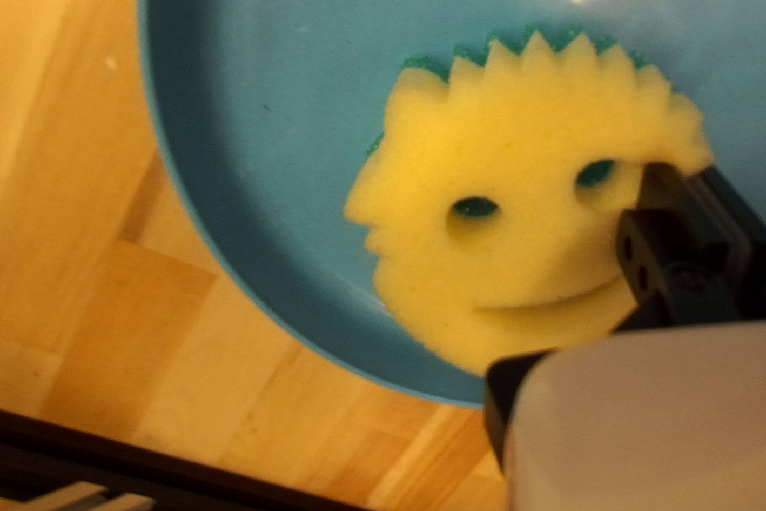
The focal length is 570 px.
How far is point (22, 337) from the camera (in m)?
0.201
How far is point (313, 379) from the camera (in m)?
0.227
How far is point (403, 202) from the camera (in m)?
0.151
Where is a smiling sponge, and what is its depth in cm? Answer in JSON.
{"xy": [496, 187], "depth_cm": 15.0}
